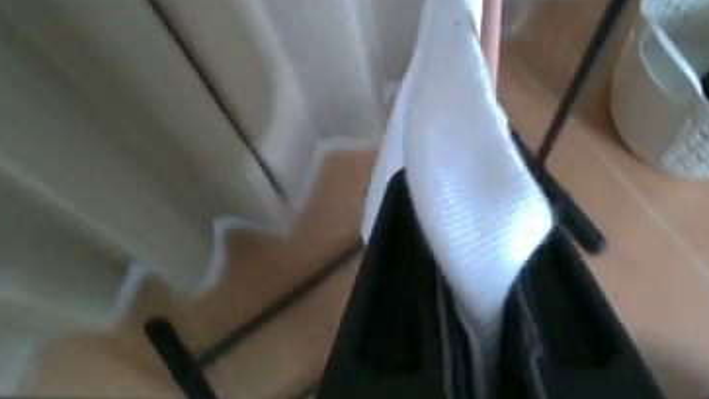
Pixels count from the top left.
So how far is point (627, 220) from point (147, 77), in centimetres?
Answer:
93.2
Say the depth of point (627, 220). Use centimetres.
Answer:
121.6
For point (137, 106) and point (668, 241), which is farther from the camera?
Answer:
point (668, 241)
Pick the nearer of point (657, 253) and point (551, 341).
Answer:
point (551, 341)
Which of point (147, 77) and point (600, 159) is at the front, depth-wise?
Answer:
point (147, 77)
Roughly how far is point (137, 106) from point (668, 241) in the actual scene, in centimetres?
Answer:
98.7
